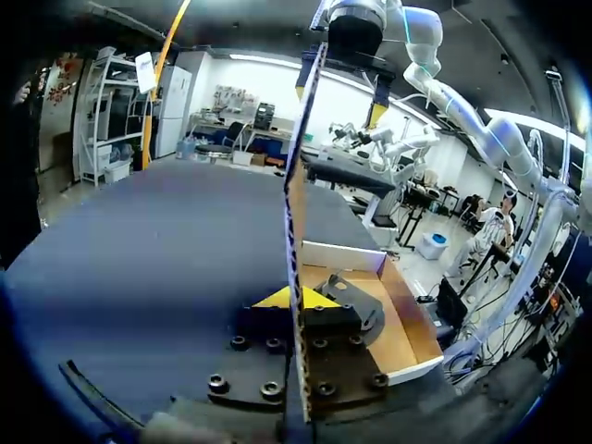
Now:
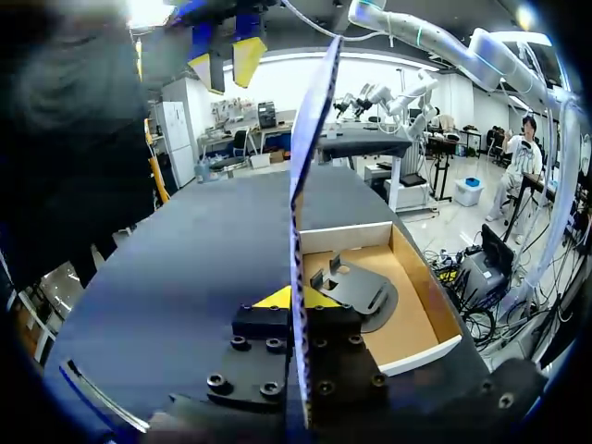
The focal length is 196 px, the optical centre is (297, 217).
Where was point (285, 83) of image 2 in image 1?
[293, 92]
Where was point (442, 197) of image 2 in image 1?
[406, 245]
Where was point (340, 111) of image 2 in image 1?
[337, 137]
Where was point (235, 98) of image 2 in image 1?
[241, 89]
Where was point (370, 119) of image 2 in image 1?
[358, 153]
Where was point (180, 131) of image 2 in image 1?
[179, 102]
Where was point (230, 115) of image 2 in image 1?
[230, 103]
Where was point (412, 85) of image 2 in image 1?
[414, 136]
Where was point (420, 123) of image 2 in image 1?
[408, 172]
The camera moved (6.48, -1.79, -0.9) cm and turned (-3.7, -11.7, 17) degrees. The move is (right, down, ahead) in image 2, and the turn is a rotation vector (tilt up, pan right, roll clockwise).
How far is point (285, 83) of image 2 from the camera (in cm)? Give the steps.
Match in image 1: (293, 92)
Lens distortion: too large to triangulate
Estimated depth ≈ 387.3 cm
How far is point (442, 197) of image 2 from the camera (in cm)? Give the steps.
Match in image 1: (406, 245)
Lens distortion: too large to triangulate
Estimated depth ≈ 183.8 cm
